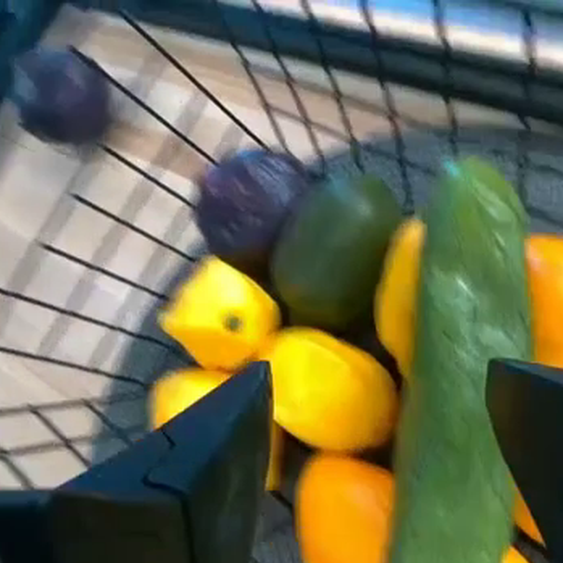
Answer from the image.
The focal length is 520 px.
1. What depth would a depth sensor at the camera report for the green cucumber at (x=455, y=523)?
14.9 cm.
2. How far must the end effector travel sideways and vertically to aim directly at the green cucumber at (x=455, y=523)?
2.4 cm right; 5.9 cm down.
3. Would moving the gripper 15 cm in its pointing direction leave it still before the basket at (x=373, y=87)? True or false?
True.
4. Before grasping, in my camera's picture, do I need to go up or down to point straight at the basket?
Up.
